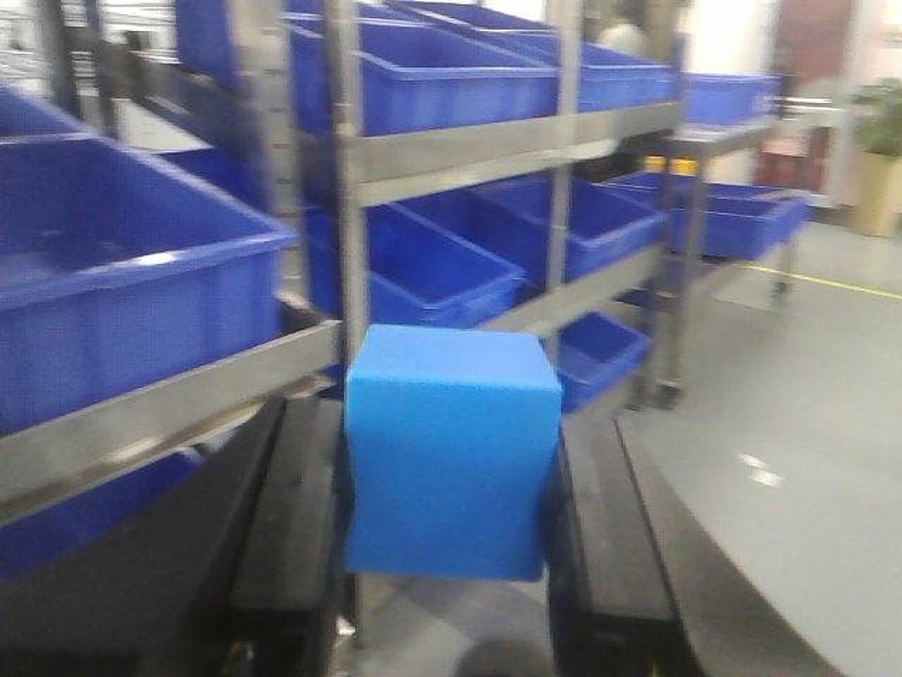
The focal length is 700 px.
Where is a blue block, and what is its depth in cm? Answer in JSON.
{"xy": [453, 419], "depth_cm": 10.4}
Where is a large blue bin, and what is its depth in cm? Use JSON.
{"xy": [138, 274], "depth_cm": 68.7}
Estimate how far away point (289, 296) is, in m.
0.947
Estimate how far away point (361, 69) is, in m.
1.088
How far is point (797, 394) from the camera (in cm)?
263.4
